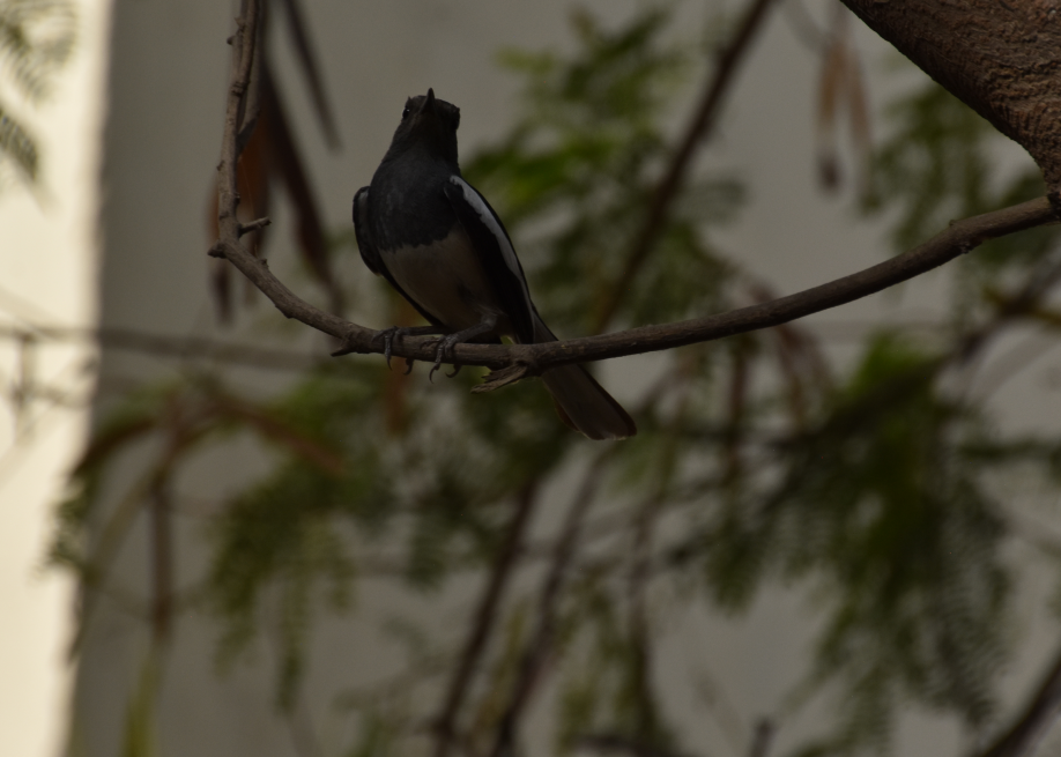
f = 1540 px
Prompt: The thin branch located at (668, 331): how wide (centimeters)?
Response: 1.0 cm

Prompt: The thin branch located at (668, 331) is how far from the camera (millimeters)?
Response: 620 mm

